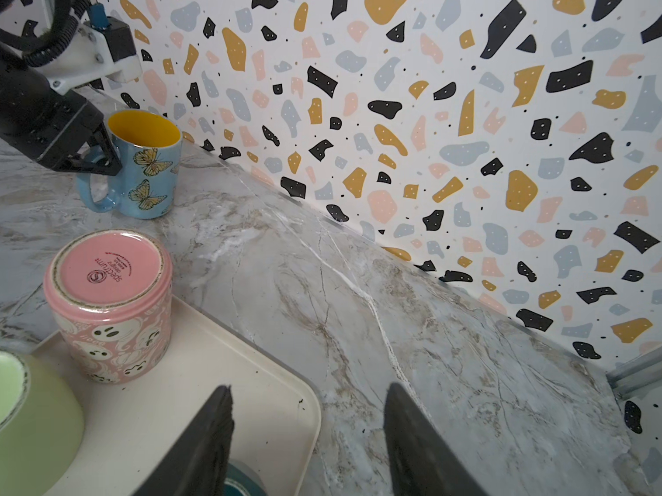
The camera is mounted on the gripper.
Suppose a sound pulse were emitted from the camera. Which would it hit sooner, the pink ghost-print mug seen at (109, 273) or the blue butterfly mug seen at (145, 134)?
the pink ghost-print mug

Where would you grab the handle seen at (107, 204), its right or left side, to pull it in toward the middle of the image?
right

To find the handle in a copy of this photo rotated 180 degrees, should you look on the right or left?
right

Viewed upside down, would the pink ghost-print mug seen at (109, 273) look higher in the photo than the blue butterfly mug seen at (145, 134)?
yes

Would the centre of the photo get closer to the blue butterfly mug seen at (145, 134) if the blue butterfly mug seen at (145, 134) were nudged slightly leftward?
no

